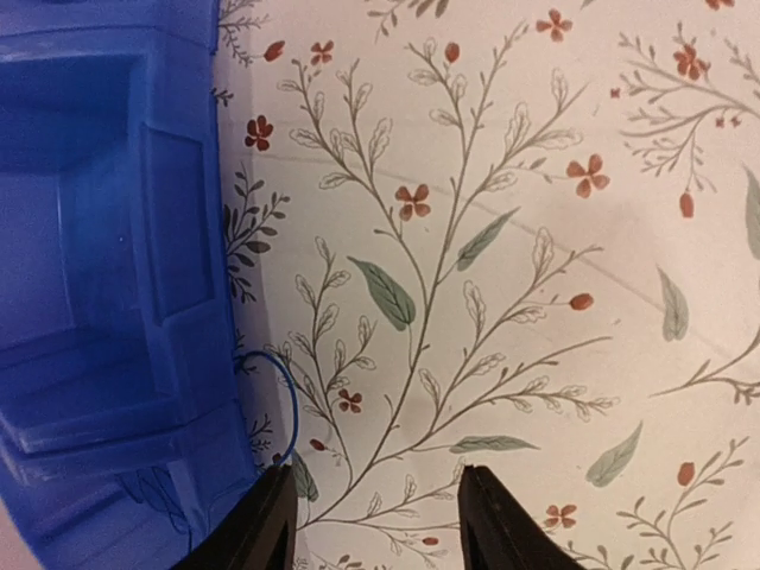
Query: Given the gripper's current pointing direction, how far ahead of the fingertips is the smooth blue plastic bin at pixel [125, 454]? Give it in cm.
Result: roughly 1.8 centimetres
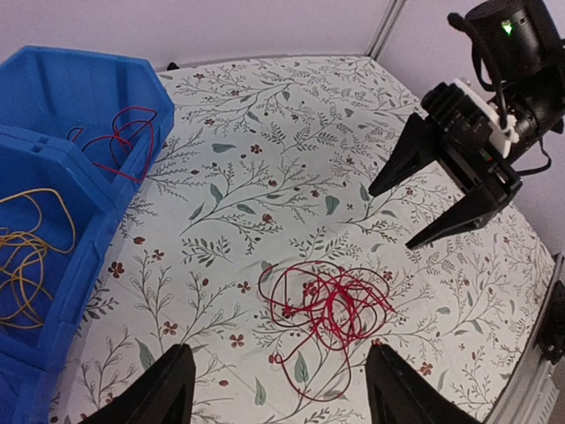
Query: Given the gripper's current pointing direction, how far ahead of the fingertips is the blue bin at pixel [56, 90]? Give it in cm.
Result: roughly 27.7 centimetres
